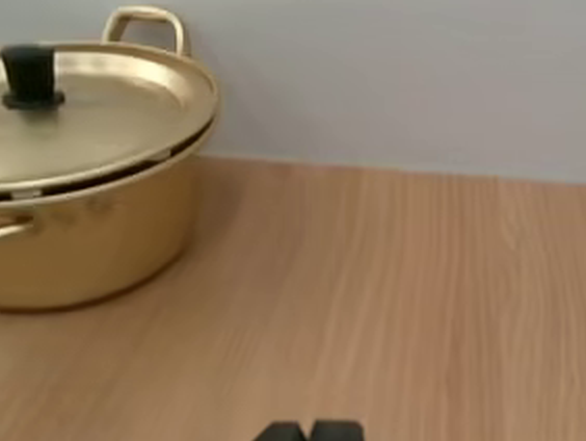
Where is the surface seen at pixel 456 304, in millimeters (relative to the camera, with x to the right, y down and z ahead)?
(77, 40, 374)

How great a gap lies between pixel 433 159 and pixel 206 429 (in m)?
0.240

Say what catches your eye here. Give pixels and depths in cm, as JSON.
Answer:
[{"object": "pot", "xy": [28, 194], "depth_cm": 33.2}]

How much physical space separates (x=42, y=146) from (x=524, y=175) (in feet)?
0.898

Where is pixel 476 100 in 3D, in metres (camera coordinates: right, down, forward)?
(0.107, -0.070, 0.461)

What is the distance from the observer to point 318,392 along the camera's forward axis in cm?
32.7

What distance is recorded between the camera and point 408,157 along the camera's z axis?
48.9 centimetres

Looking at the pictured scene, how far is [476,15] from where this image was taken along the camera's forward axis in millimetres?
437

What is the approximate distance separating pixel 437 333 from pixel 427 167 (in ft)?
0.520

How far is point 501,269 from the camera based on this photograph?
0.397 metres

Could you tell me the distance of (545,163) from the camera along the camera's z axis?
18.58 inches

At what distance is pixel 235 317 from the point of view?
0.373 m

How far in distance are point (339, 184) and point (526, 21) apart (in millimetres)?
141

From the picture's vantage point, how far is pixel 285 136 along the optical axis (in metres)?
0.500

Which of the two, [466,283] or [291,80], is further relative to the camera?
[291,80]

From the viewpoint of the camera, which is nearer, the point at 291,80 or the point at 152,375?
the point at 152,375

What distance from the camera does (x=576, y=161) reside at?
0.467 meters

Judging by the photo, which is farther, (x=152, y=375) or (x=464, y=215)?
(x=464, y=215)
